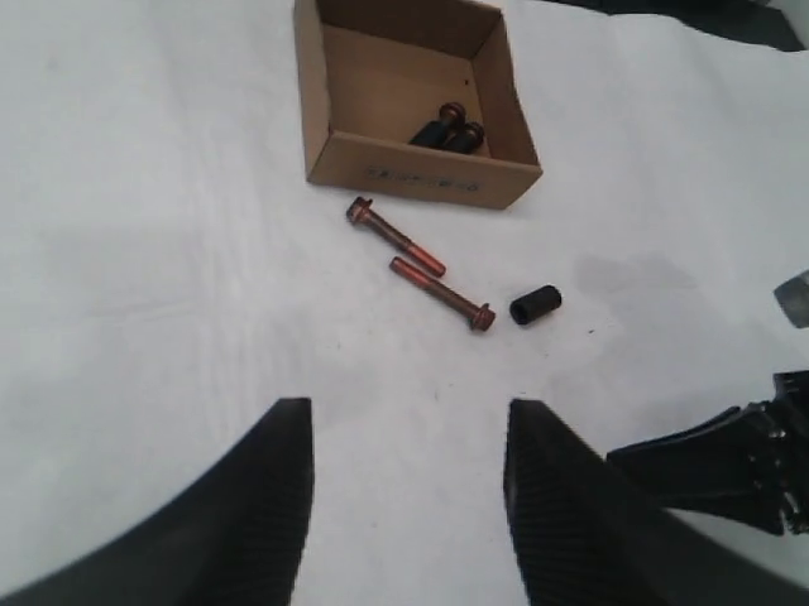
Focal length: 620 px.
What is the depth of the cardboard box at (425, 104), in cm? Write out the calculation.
Physical size ≈ 15.3 cm
Endpoints: (301, 104), (520, 104)
Size in pixels = 520 − 301 = 219 px
Depth = focal length × physical size ÷ size in pixels = 620 × 15.3 ÷ 219 = 43.3 cm
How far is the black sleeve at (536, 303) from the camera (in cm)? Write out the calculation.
Physical size ≈ 3.5 cm
Endpoints: (512, 316), (559, 293)
Size in pixels = √((559 − 512)² + (316 − 293)²) = 52 px
Depth = focal length × physical size ÷ size in pixels = 620 × 3.5 ÷ 52 = 41.7 cm
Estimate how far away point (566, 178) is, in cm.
50.2
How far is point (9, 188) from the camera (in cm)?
32.1
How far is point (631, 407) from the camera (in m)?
0.426
